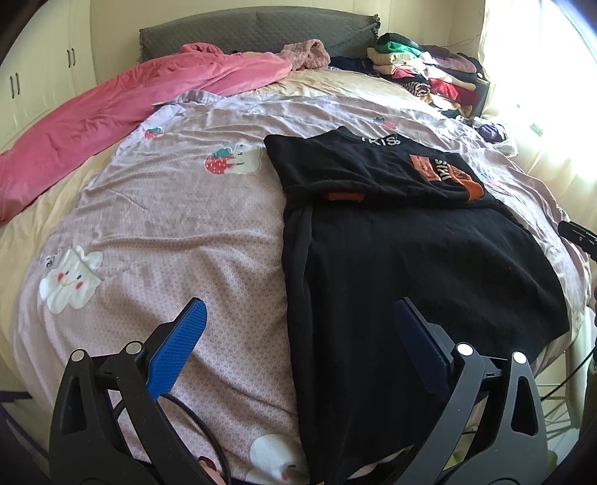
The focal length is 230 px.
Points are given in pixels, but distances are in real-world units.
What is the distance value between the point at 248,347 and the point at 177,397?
0.070m

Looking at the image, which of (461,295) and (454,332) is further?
(461,295)

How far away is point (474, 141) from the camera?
515mm

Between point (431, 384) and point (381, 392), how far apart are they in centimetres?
9.6

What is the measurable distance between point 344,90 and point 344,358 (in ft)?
3.296

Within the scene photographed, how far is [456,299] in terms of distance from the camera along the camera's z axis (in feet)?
0.583

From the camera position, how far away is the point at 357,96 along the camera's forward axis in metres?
0.753

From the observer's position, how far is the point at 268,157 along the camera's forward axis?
1.107 ft

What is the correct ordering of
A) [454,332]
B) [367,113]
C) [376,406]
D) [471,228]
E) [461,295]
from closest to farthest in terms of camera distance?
1. [376,406]
2. [454,332]
3. [461,295]
4. [471,228]
5. [367,113]

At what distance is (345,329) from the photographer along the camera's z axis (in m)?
0.158

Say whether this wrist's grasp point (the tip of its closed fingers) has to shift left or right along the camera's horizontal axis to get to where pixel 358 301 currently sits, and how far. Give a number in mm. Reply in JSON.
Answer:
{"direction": "right", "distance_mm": 48}

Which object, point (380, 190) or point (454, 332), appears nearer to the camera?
point (454, 332)

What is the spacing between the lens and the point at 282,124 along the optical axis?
1.342 ft

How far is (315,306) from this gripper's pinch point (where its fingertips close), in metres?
0.043

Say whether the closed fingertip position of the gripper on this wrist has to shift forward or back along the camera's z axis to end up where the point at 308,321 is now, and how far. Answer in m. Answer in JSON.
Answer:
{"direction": "forward", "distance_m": 0.027}

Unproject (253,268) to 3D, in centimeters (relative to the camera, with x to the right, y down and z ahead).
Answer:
(-3.8, 2.6, 19.1)

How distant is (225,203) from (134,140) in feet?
1.328

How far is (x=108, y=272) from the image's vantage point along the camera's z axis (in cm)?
18.1

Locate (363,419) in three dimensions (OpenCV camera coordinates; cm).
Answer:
(4.7, 13.0, 12.3)

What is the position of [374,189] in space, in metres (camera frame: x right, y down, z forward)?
(0.089, -0.057, 0.255)

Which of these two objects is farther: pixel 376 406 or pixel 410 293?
pixel 410 293

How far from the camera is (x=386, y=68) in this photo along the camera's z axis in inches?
52.27

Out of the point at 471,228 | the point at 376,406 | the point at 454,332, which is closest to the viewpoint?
the point at 376,406

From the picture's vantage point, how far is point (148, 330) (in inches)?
5.73

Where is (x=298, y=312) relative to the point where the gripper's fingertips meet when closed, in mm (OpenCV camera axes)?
(0, 18, 29)

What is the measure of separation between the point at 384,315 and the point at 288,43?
6.886ft

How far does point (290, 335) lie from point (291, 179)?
187 millimetres
